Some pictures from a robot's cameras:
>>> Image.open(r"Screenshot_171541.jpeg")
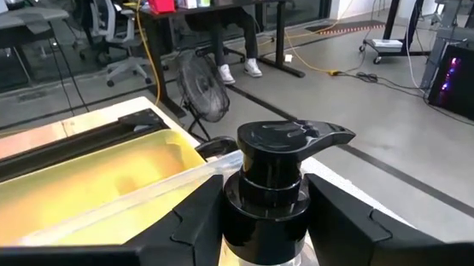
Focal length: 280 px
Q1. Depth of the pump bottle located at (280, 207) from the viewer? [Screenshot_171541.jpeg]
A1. about 0.09 m

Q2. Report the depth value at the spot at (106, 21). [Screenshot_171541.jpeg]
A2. about 2.60 m

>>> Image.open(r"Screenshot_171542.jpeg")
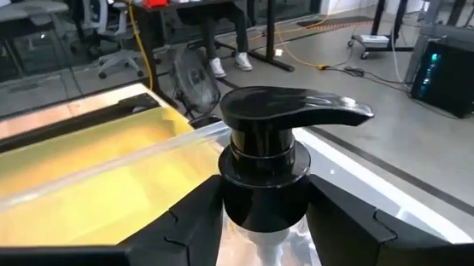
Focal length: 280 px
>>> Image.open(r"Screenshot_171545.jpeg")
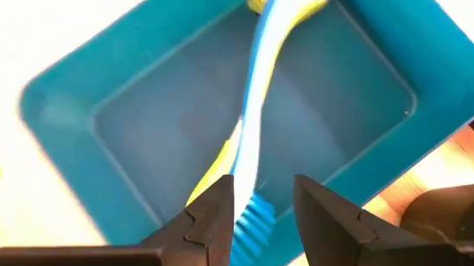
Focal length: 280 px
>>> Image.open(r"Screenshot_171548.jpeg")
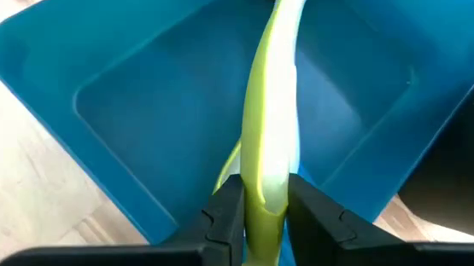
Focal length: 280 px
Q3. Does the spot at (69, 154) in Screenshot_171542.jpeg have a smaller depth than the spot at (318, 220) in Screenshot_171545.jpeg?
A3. no

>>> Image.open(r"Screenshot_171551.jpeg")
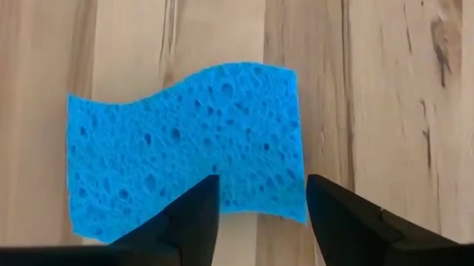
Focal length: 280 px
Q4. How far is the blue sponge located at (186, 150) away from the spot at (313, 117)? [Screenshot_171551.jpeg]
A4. about 0.06 m

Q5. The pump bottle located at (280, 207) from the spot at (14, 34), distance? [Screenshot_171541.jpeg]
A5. about 0.83 m

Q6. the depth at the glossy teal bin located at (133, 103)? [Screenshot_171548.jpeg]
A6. about 0.19 m

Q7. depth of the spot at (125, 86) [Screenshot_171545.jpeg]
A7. about 0.24 m

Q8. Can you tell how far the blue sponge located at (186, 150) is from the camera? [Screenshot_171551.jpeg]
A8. about 0.11 m

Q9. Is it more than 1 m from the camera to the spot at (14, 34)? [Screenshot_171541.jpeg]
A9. no

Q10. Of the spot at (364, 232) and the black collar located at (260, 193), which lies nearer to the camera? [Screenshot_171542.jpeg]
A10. the spot at (364, 232)

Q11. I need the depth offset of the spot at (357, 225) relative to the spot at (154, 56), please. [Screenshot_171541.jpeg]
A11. about -2.14 m

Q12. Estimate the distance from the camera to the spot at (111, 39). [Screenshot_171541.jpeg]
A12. about 2.63 m

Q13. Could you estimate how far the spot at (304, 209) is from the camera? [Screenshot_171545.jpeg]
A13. about 0.09 m

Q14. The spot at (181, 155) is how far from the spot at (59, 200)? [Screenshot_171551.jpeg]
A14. about 0.08 m

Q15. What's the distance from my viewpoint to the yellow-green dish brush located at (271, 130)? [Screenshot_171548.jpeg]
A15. about 0.10 m

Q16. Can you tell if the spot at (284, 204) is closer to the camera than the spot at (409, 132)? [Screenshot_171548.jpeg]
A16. yes

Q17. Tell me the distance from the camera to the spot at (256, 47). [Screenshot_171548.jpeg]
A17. about 0.22 m

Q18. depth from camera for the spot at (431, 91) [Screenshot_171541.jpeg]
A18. about 2.25 m

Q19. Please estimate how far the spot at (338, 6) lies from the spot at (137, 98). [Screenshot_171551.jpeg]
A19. about 0.11 m

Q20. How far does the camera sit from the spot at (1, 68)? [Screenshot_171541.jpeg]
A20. about 2.83 m

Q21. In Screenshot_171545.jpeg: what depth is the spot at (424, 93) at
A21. about 0.22 m

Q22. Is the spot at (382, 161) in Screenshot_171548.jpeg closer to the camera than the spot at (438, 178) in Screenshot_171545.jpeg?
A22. yes

